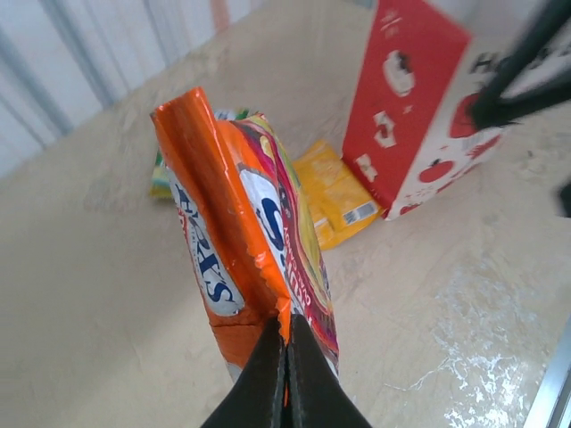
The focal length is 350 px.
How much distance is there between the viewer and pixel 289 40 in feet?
2.180

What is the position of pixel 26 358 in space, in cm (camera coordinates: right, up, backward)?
(-28.3, -16.2, -38.1)

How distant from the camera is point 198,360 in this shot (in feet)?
1.237

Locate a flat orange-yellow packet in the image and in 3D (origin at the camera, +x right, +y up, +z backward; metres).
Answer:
(343, 196), at (0.082, 0.020, -0.461)

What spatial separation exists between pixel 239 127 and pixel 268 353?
0.240 ft

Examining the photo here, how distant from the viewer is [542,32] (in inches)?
5.43

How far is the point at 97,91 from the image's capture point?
55.2 cm

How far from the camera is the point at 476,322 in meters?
0.394

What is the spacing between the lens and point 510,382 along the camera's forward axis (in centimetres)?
36.2

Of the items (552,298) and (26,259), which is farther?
(26,259)

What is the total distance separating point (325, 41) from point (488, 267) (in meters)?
0.493

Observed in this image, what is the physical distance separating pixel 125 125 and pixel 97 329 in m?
0.321

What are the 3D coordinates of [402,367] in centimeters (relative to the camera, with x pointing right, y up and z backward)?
(13.0, -16.8, -37.1)

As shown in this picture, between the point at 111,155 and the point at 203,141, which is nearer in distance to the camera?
the point at 203,141

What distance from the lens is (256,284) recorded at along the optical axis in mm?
88

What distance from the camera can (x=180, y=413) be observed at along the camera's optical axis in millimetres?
351

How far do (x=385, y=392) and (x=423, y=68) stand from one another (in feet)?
1.039

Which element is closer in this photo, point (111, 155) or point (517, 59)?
point (517, 59)
